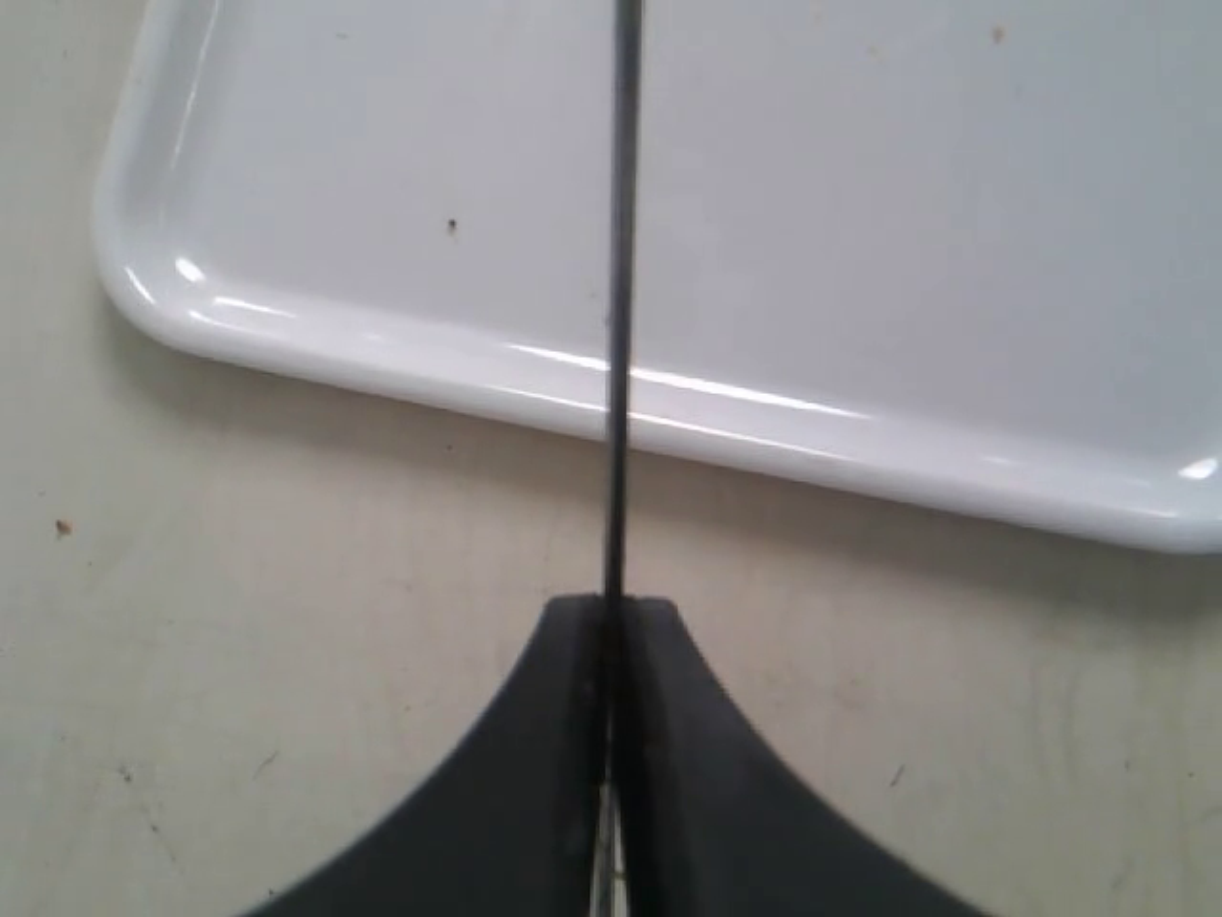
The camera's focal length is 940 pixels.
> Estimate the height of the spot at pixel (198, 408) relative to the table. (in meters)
0.000
